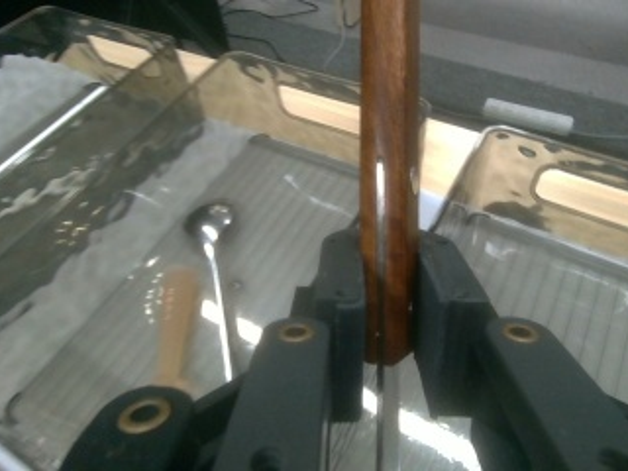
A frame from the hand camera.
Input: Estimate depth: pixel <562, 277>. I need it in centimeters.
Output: 25.3 cm
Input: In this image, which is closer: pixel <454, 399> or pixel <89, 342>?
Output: Pixel <454, 399>
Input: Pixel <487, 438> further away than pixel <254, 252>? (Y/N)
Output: N
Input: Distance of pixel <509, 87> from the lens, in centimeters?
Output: 138.8 cm
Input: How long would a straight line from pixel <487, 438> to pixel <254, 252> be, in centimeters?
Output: 24.0 cm
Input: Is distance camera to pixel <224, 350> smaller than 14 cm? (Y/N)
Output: N
